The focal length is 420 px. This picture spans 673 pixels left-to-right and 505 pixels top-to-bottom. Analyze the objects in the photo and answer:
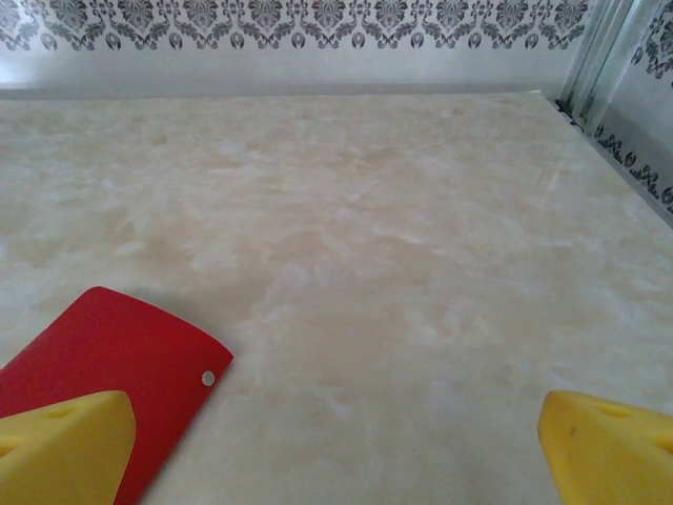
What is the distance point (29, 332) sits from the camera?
211mm

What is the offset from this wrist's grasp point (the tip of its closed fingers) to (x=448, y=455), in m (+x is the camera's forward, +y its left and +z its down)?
(0.079, -0.046, 0.048)

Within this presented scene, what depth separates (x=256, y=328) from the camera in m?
0.22

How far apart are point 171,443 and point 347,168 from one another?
0.23 metres

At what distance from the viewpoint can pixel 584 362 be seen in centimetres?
20.5

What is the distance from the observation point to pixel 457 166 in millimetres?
329

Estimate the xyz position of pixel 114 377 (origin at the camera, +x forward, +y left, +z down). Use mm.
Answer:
(176, 95, 51)

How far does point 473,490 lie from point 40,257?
26.6 centimetres

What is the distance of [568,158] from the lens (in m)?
0.34

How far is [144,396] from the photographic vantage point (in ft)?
0.57

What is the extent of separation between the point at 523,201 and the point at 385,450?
0.21 metres

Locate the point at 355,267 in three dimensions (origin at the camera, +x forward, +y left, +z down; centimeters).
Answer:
(24.8, -1.1, 0.6)

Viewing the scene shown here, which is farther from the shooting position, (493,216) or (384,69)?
(384,69)

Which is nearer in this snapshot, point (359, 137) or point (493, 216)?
point (493, 216)

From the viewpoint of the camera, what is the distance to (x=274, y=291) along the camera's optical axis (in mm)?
234

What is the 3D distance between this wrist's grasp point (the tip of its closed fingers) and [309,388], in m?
0.10

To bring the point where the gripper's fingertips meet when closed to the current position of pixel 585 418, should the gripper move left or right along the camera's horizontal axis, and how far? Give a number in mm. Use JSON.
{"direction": "right", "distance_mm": 47}

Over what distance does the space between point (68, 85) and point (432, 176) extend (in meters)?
0.38

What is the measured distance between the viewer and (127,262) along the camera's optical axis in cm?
24.7

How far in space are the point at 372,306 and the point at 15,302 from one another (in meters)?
0.20

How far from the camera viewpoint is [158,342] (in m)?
0.19

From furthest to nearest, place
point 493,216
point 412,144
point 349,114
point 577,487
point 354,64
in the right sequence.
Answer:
point 354,64, point 349,114, point 412,144, point 493,216, point 577,487

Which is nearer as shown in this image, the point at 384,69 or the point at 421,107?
the point at 421,107

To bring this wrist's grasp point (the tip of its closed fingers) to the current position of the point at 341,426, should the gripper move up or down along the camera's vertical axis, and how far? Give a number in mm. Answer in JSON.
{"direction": "down", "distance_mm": 39}

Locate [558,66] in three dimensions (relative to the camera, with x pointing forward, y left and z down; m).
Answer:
(0.439, -0.238, -0.204)

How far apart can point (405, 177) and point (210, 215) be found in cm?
14.6

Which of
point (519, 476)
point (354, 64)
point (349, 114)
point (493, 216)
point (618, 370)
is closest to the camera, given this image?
point (519, 476)
